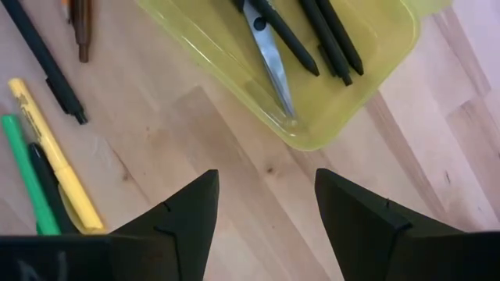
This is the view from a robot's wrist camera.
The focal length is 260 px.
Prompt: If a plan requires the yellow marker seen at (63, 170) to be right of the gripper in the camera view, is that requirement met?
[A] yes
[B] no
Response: B

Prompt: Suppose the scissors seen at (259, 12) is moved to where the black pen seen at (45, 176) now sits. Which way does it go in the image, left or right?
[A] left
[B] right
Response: A

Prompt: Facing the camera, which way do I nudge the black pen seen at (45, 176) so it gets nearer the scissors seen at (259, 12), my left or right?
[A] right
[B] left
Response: B

